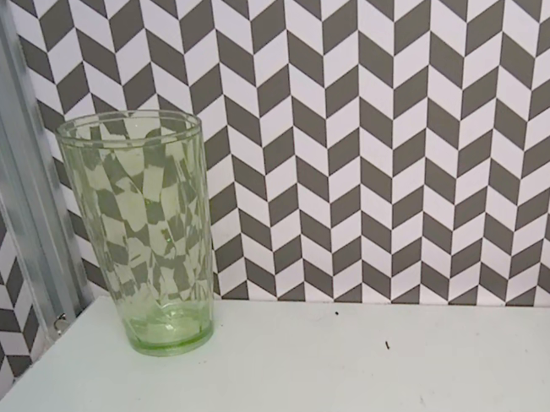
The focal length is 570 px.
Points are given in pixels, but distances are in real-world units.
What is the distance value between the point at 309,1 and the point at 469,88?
13.1 cm

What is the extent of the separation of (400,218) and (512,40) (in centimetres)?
14.7

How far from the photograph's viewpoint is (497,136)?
44.0cm

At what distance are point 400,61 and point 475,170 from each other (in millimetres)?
100

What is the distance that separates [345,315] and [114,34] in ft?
0.86

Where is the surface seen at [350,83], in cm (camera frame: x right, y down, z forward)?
(6.0, -8.3, 44.1)

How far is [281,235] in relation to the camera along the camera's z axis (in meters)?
0.48

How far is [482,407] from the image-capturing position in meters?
0.33

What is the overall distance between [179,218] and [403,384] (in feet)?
0.59

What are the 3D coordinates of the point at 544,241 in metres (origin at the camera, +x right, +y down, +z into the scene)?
(0.229, 0.029, 0.458)

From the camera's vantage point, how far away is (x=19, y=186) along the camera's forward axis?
0.47 metres

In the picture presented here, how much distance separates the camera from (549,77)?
42.2 cm

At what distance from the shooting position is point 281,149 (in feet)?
1.52

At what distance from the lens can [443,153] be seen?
17.65 inches

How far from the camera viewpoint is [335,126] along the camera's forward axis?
452 millimetres

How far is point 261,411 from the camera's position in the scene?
34.9cm

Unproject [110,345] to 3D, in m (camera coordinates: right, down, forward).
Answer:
(-0.124, 0.103, 0.442)

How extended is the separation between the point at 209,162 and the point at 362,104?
129mm
